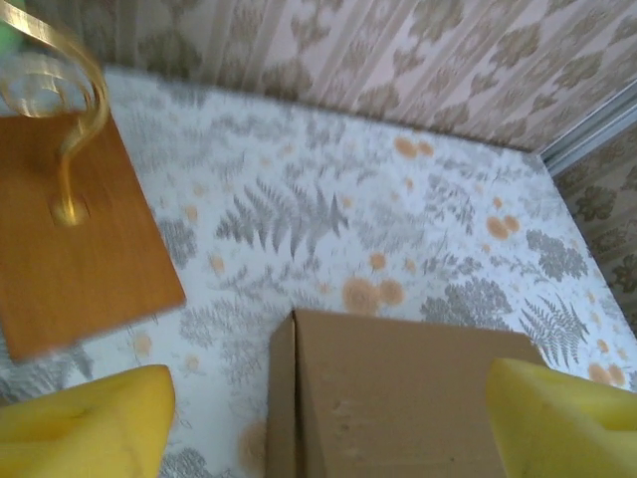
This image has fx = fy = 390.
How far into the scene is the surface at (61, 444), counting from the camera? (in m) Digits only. 0.060
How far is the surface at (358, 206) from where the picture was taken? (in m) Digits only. 0.477
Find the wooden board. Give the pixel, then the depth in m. (70, 259), 0.297m
